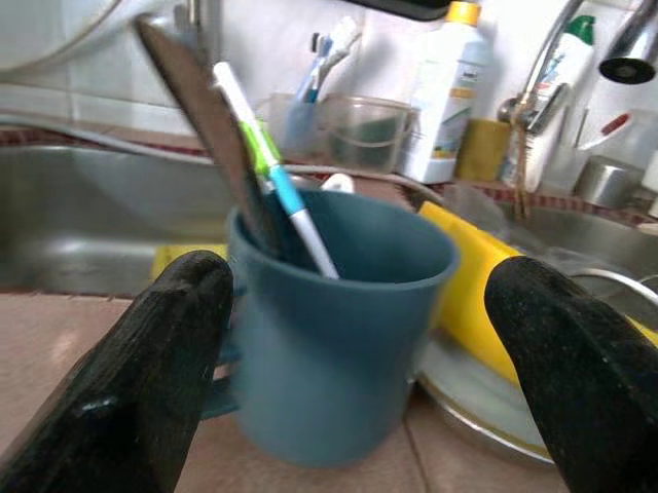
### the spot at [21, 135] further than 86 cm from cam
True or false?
false

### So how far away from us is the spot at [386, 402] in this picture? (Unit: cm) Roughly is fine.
15 cm

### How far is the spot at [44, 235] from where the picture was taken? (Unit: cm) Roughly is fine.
51 cm

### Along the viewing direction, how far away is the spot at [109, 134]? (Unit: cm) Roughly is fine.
53 cm

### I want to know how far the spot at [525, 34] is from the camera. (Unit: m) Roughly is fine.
0.59 m

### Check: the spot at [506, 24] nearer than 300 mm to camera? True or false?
false

